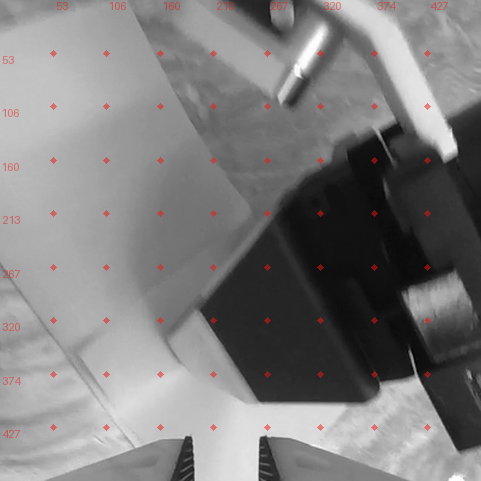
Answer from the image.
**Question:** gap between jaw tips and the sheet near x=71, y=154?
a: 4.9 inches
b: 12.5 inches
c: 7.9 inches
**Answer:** a: 4.9 inches

